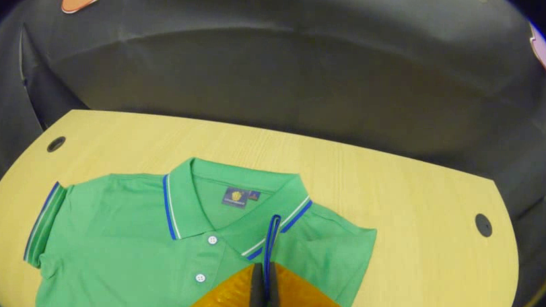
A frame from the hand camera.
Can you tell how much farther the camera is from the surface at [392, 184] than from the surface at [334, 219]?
about 2.4 inches

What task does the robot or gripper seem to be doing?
It seems to be handling or folding a green polo shirt.

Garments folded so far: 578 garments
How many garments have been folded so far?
578 garments

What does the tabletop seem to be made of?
Pale wood or wood laminate

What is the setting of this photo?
A light wood-coloured table stands in front of a dark, wrinkled sheet or curtain.

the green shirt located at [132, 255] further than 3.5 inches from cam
yes

